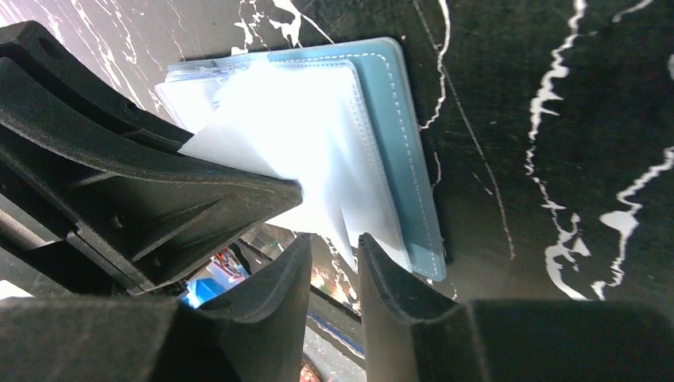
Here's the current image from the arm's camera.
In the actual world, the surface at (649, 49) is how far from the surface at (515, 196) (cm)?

4.9 centimetres.

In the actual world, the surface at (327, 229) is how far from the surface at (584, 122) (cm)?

12.1 centimetres.

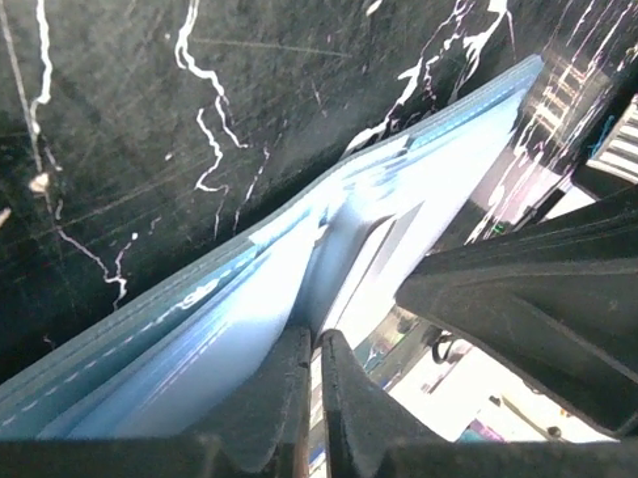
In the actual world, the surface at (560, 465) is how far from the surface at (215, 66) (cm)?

5.5 centimetres.

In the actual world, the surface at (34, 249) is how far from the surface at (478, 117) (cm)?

10.9 centimetres.

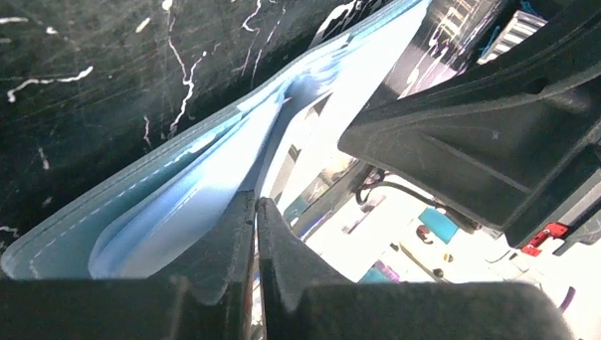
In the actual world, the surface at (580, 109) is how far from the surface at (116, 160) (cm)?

16.0 centimetres.

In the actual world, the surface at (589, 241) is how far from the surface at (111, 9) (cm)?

19.0 centimetres.

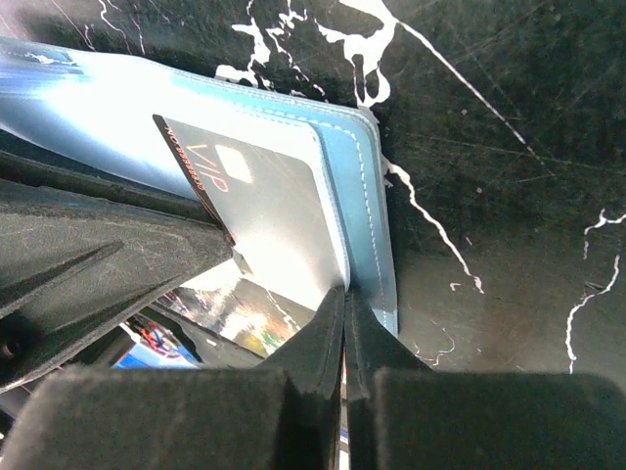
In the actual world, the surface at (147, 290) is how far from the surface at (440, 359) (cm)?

10.9 centimetres.

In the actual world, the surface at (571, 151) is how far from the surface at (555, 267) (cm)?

3.2 centimetres.

